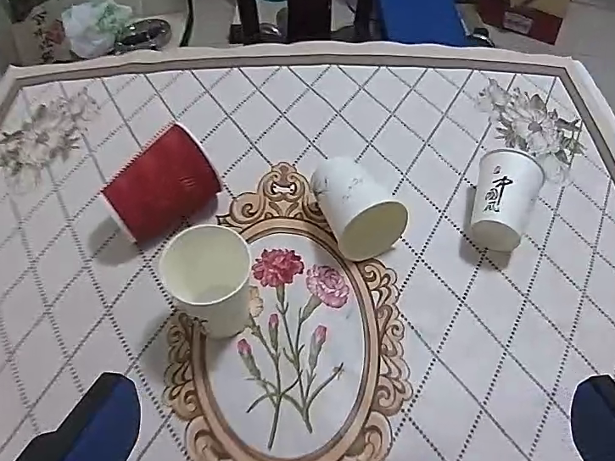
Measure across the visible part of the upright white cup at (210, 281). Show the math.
Real span ≈ 7.2 cm
Edge pixels: (162, 281), (250, 281)
Span in pixels = 250 - 162 = 88 px
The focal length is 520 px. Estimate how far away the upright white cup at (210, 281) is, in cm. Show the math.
Distance from the camera = focal length × real span / span in pixels = 520 × 7.2 / 88 = 42.5 cm
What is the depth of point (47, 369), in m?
0.42
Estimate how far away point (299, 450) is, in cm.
39.8
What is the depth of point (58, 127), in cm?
60.5
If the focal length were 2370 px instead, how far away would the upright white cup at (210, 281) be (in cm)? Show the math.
Distance from the camera = focal length × real span / span in pixels = 2370 × 7.2 / 88 = 193.9 cm
